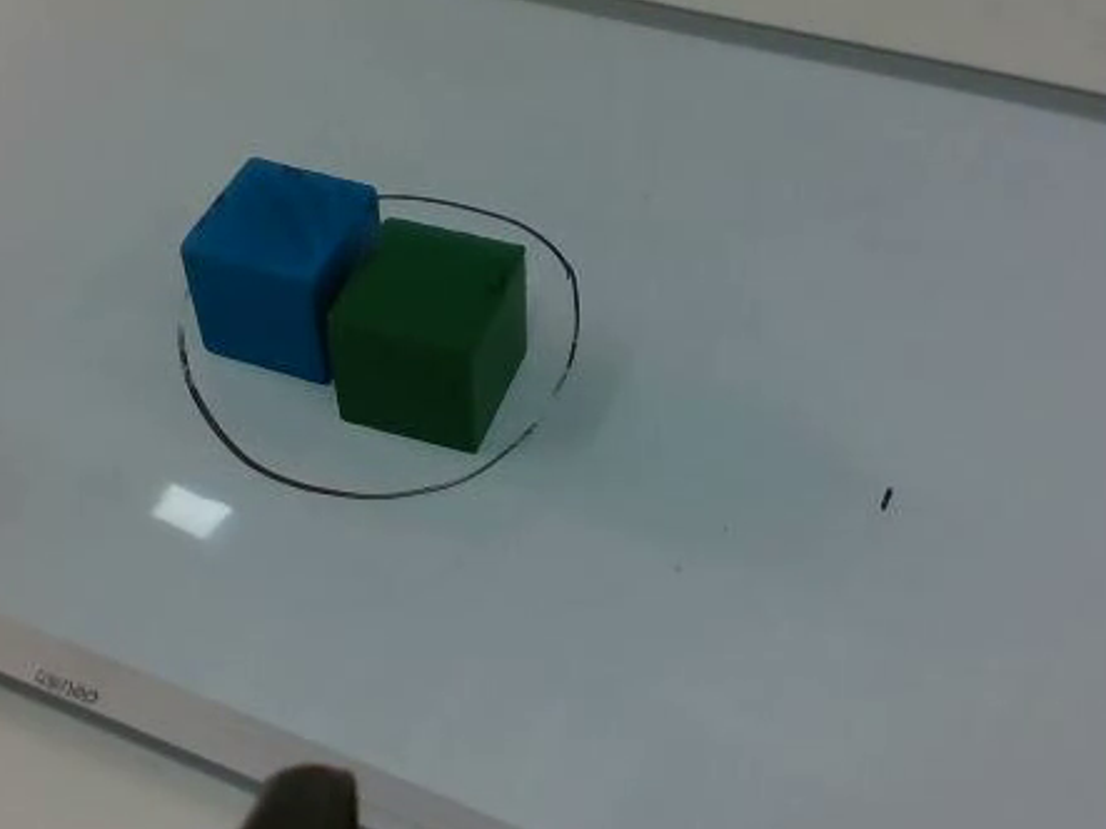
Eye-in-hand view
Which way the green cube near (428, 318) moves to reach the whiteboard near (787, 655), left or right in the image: right.
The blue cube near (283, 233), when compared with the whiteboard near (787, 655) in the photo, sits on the left.
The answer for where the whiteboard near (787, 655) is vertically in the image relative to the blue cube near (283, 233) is down.
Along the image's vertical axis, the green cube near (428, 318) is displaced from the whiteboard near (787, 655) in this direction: up.
